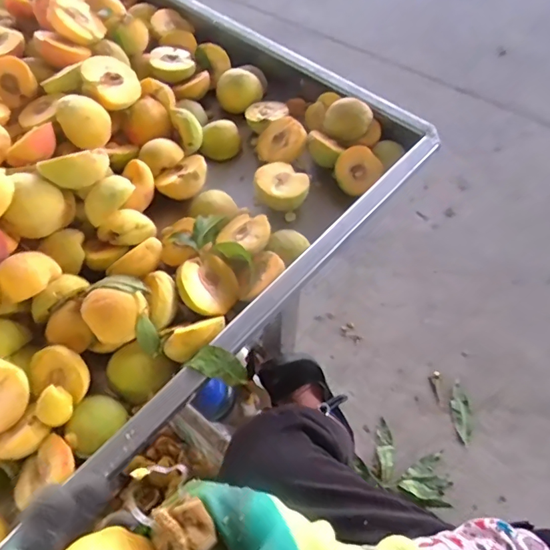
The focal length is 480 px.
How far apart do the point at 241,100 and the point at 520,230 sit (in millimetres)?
845

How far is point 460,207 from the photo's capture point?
3.892 ft

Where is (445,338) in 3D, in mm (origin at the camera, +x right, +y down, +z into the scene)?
(346, 129, 978)

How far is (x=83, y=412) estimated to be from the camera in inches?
16.81

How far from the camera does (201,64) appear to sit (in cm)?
69.6

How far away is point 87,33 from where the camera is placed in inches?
25.08

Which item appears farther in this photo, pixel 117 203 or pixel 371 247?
pixel 371 247

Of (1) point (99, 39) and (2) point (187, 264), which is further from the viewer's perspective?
(1) point (99, 39)

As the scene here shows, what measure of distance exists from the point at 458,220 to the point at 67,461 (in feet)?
3.333

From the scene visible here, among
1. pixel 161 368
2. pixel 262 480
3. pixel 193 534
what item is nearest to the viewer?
pixel 193 534

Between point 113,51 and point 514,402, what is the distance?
89.4 cm

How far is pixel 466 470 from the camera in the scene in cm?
82.8

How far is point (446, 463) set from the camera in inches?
32.72

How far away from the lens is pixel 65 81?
586 mm

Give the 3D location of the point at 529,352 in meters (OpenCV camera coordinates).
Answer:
(0.508, 0.155, 0.961)

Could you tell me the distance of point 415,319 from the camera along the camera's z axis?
39.49 inches

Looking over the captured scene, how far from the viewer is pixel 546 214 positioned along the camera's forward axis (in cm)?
125.0

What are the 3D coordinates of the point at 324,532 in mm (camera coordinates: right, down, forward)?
(27, 143, 266)

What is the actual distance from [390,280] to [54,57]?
0.734 metres

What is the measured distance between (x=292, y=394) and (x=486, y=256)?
2.162 ft

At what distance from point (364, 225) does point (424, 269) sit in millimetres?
165

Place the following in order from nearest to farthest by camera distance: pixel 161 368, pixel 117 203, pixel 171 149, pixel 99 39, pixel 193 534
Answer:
1. pixel 193 534
2. pixel 161 368
3. pixel 117 203
4. pixel 171 149
5. pixel 99 39
